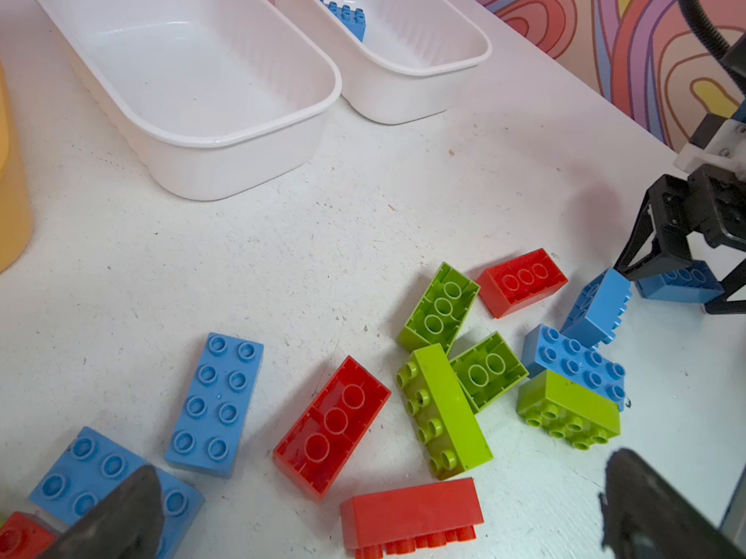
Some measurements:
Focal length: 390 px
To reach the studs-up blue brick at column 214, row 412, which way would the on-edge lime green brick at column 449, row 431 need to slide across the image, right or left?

Left

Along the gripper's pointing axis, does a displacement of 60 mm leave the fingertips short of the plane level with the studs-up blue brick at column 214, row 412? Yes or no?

Yes

